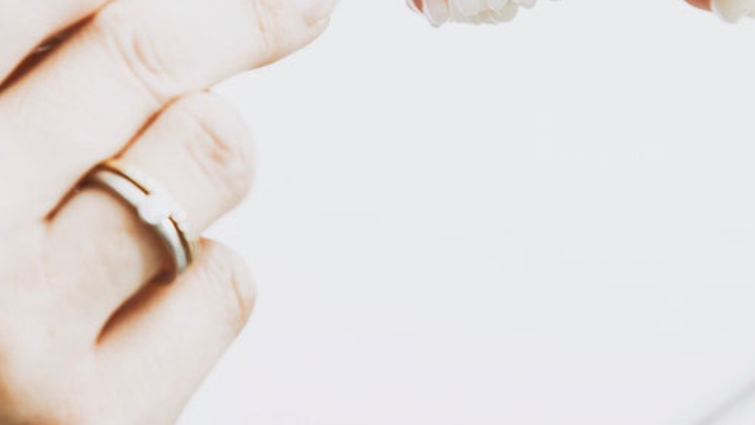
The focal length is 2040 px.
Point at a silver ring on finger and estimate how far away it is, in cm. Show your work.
Pixel: (149, 209)
Endpoints: (105, 162), (193, 257)
Size in pixels = sqrt((193 - 105)**2 + (257 - 162)**2) = 129 px
Real size ~ 1.9 cm
Distance from the camera = focal length * real size / size in pixels = 2040 * 1.9 / 129 = 30.0 cm
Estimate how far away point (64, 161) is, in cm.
30.1
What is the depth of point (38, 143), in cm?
30.0
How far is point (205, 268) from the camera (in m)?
0.319
